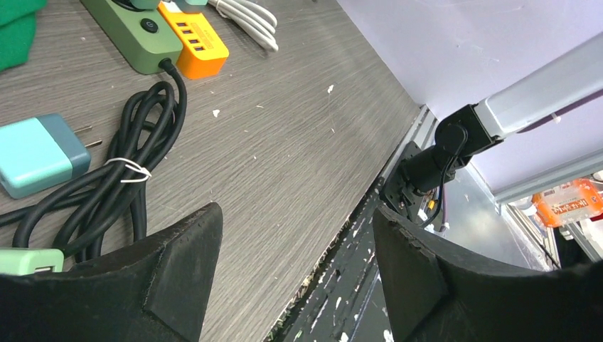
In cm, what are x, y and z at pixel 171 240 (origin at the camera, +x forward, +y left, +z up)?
(9.6, 4.1, -2.1)

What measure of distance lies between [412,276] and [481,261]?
22 mm

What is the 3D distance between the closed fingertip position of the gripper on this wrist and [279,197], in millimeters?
183

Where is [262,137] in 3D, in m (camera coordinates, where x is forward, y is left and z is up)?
(0.356, 0.044, 0.042)

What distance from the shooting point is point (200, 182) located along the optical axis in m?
0.281

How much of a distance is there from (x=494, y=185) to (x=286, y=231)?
26.48 inches

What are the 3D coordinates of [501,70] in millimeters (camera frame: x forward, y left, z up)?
(643, -423, 216)

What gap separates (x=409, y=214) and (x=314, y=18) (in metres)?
0.401

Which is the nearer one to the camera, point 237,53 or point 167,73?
point 167,73

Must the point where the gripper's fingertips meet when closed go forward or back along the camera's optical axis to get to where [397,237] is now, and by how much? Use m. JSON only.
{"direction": "back", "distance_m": 0.040}

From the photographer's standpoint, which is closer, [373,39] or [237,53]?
[237,53]

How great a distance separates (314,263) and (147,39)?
26.9cm

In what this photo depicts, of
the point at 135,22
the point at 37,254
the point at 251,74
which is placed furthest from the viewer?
the point at 251,74

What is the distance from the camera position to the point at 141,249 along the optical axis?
3.52 inches

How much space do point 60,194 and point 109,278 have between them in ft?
0.554

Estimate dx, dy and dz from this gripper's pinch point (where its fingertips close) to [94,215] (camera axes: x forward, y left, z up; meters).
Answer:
(0.052, 0.134, -0.010)

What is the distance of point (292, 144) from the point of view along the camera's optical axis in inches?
15.10

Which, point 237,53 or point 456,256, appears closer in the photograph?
point 456,256

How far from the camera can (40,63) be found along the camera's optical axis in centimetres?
24.0

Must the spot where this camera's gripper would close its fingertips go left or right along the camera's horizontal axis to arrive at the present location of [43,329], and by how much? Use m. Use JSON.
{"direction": "left", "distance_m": 0.040}

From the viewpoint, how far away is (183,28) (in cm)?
31.1

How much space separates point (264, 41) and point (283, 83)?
0.191 ft

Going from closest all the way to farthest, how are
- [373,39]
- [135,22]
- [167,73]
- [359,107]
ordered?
1. [135,22]
2. [167,73]
3. [359,107]
4. [373,39]

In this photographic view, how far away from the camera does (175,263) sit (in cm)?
9.3

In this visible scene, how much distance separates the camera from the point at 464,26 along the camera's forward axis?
632mm

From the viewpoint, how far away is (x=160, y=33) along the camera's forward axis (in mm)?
291

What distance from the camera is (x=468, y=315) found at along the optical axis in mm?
64
